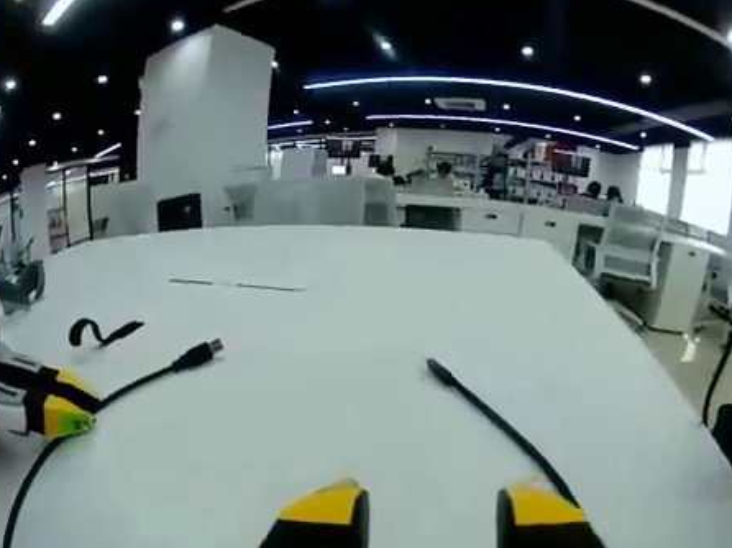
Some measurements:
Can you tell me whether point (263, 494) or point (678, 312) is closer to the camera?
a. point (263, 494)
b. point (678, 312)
a
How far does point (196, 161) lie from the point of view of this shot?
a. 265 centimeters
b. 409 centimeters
a
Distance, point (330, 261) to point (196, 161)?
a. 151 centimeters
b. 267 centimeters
b
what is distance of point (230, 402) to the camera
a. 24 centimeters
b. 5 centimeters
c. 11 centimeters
a
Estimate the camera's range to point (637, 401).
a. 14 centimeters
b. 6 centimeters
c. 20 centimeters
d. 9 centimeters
c
